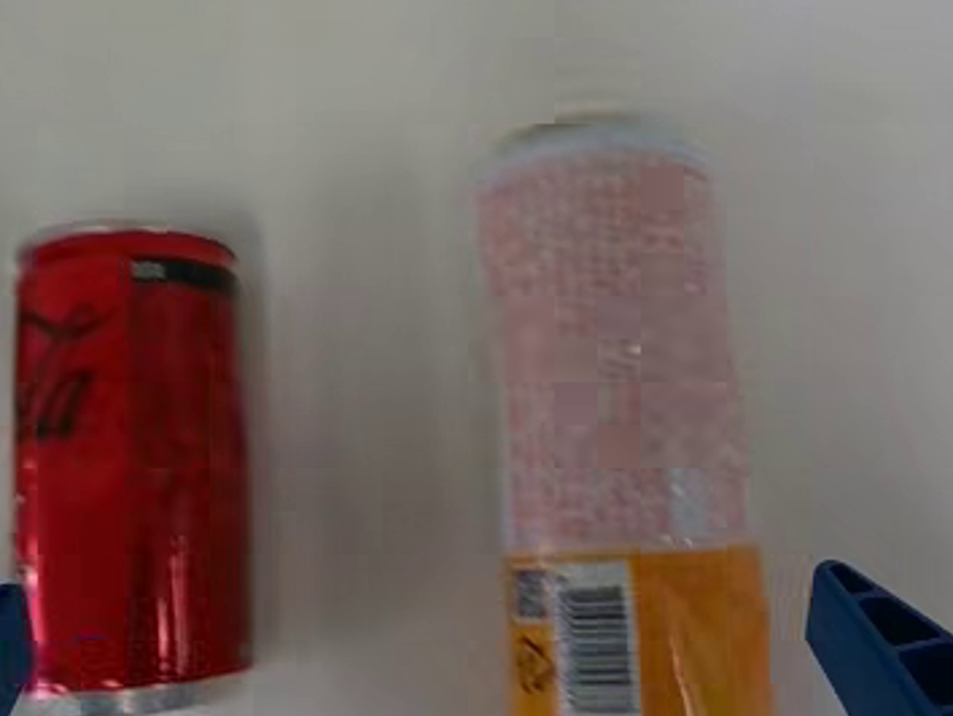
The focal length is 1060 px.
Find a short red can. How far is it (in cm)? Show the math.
Location: (138, 499)
Endpoints: (133, 230), (133, 701)
Span in the image = 701 - 230 = 471 px
True span ~ 9.8 cm
Depth = focal length * true span / span in the image = 1060 * 9.8 / 471 = 22.1 cm
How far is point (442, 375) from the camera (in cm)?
26.4
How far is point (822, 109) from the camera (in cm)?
25.9
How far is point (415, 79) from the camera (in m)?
0.283
